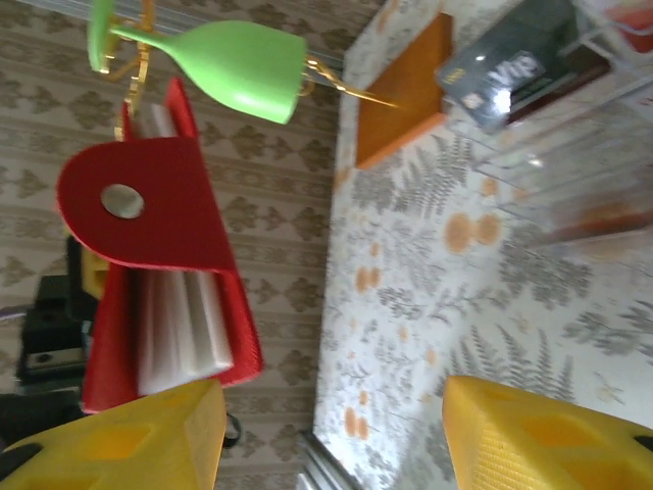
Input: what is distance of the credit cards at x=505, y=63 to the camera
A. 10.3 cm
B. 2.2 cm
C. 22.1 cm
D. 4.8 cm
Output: C
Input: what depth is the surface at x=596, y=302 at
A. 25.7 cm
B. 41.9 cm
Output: A
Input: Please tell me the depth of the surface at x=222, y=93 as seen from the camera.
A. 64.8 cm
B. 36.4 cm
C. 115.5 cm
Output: B
